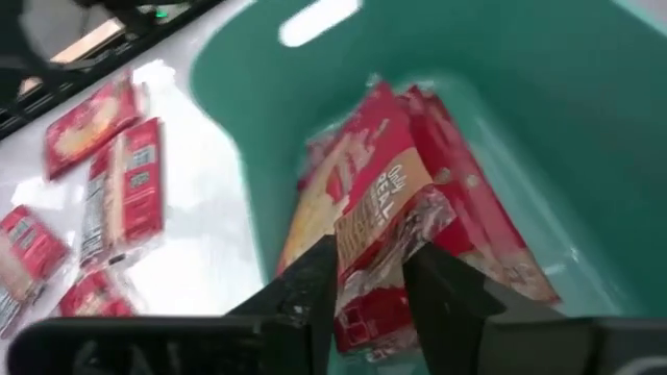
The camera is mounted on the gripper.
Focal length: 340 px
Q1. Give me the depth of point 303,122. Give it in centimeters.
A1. 28.0

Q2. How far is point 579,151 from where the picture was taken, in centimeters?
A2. 16.4

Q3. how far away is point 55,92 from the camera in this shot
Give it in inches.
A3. 21.6

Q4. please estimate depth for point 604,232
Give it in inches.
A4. 6.7

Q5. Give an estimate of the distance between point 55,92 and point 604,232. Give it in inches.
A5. 28.8

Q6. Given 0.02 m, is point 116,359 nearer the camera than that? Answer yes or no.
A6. No

